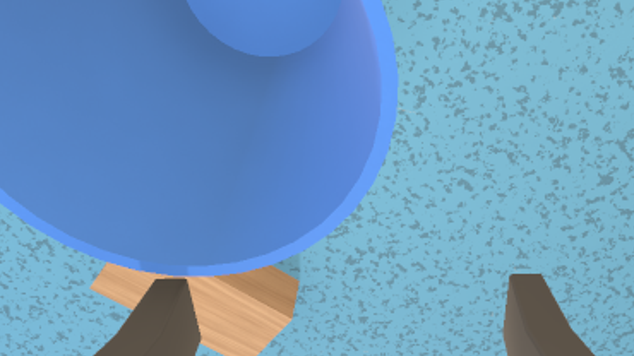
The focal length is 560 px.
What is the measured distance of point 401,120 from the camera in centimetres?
21.6

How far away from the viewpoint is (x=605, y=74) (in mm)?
197

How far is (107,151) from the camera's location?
14.4 cm

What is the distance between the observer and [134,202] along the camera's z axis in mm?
138

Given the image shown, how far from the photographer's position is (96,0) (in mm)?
153

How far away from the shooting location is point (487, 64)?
20.1 cm
